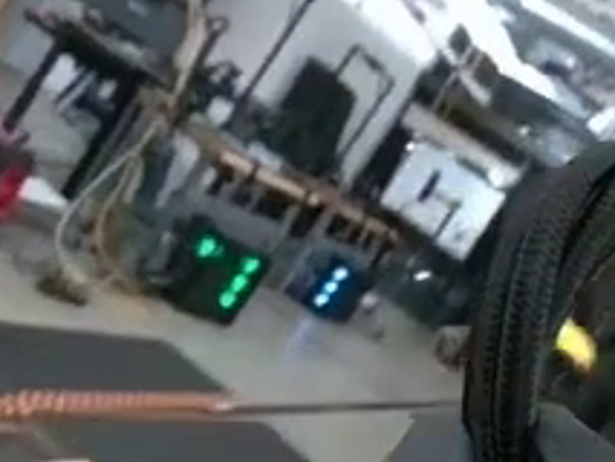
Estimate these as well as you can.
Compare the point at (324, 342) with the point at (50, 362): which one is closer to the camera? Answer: the point at (50, 362)
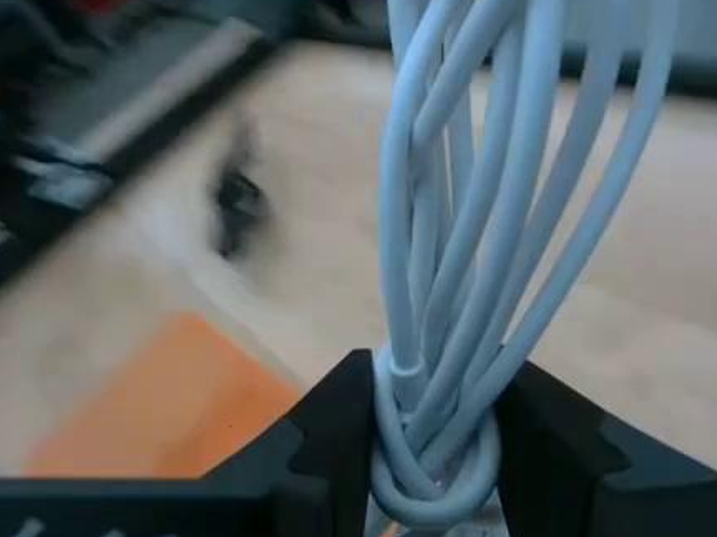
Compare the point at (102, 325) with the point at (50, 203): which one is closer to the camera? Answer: the point at (102, 325)
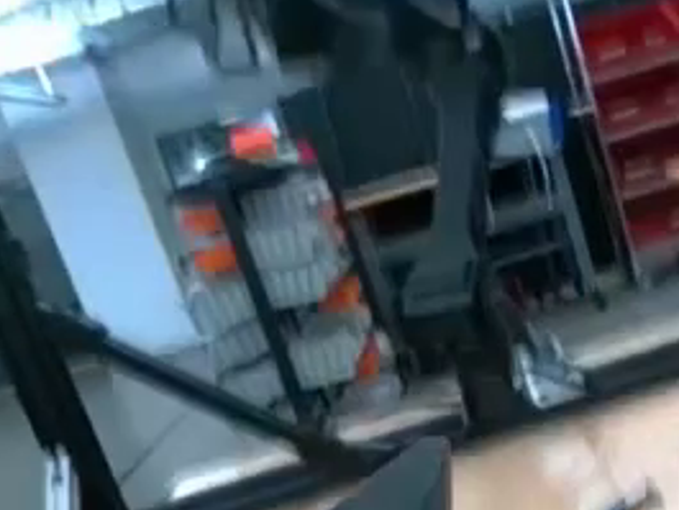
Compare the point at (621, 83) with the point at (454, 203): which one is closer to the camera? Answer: the point at (454, 203)
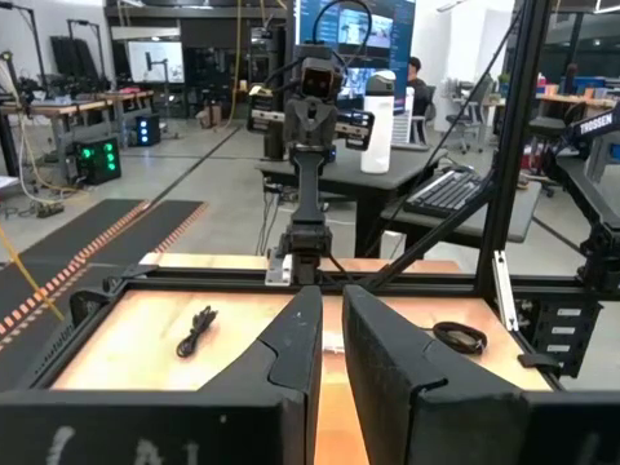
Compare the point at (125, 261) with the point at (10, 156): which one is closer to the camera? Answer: the point at (125, 261)
